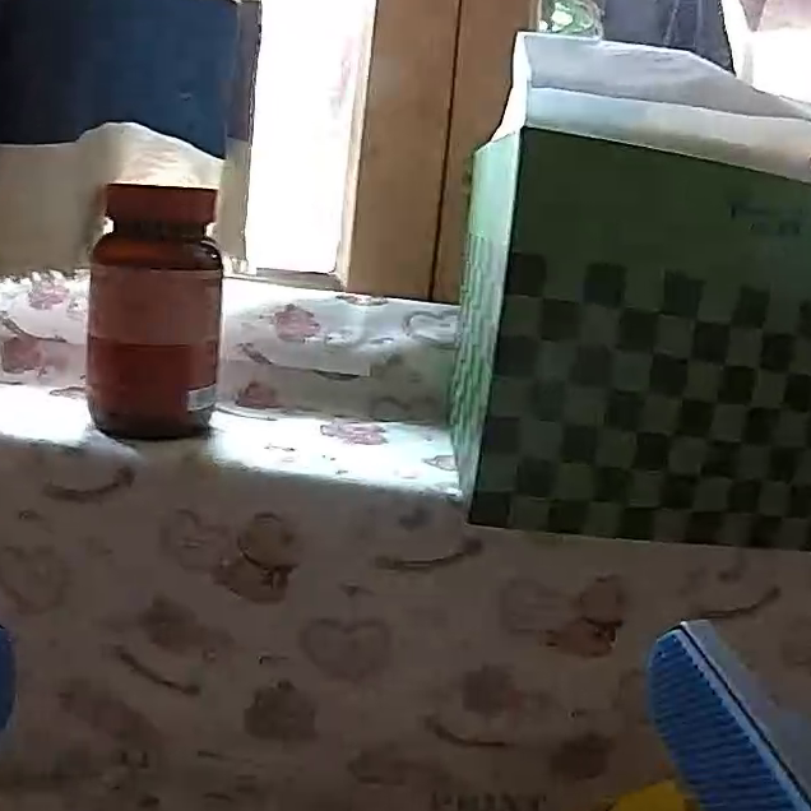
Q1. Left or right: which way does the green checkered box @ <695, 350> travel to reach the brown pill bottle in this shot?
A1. Left

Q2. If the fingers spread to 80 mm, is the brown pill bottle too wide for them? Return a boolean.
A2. False

